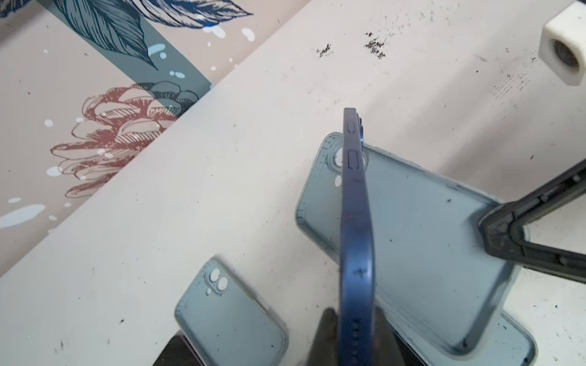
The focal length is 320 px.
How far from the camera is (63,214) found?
662mm

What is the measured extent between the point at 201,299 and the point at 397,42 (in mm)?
427

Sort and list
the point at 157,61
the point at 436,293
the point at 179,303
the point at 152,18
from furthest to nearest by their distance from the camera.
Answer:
the point at 157,61
the point at 152,18
the point at 179,303
the point at 436,293

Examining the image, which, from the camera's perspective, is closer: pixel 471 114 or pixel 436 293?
pixel 436 293

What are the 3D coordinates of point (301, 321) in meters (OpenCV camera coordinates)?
(0.014, 0.134, 0.358)

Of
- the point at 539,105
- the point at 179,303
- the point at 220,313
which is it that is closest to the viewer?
the point at 539,105

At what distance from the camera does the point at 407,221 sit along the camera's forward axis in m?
0.185

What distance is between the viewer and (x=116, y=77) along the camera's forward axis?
567 mm

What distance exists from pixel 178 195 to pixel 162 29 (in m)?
0.260

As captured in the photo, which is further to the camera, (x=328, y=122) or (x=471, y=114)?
(x=328, y=122)

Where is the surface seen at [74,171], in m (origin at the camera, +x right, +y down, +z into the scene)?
(-0.366, -0.025, 0.627)

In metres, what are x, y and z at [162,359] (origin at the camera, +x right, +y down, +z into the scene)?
(-0.139, 0.181, 0.415)

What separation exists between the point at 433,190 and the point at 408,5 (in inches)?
16.67

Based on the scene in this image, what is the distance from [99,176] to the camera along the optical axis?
0.651 m

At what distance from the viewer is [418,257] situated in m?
0.175

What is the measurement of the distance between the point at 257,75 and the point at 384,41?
0.234 metres

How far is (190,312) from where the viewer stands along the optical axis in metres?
0.434

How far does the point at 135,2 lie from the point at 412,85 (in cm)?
44.1

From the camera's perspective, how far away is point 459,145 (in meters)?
0.340

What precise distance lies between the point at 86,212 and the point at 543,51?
69.1 cm

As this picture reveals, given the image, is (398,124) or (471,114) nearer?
(471,114)

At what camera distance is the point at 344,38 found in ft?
1.674

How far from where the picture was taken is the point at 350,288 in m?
0.069
